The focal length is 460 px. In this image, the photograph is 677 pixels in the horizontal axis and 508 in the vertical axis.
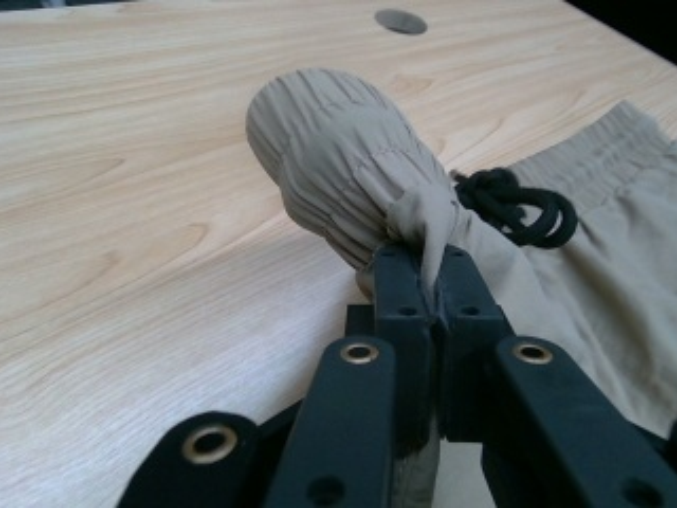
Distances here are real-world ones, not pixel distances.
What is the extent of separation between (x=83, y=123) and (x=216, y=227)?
4.25 inches

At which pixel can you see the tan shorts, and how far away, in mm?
(348, 168), 119 mm

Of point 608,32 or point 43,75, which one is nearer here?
point 43,75

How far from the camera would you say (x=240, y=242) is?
228 millimetres

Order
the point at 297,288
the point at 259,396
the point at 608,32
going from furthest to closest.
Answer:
1. the point at 608,32
2. the point at 297,288
3. the point at 259,396

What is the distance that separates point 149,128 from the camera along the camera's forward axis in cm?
27.2

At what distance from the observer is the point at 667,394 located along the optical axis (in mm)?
188

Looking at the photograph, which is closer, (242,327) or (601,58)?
(242,327)

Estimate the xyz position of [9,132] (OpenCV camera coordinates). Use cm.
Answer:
(-17.4, -6.5, 25.4)

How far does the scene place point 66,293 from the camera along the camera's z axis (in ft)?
0.652

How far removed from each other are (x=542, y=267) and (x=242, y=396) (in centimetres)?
16.3

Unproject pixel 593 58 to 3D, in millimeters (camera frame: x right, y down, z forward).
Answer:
(252, -193, 432)

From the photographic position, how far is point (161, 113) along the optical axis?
11.13 inches

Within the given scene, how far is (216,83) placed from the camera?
1.017 feet

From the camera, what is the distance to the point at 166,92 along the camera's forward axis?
296mm

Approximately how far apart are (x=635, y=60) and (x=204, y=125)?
17.26 inches

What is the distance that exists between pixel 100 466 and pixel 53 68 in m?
0.250

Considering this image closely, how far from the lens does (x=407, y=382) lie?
0.255 feet
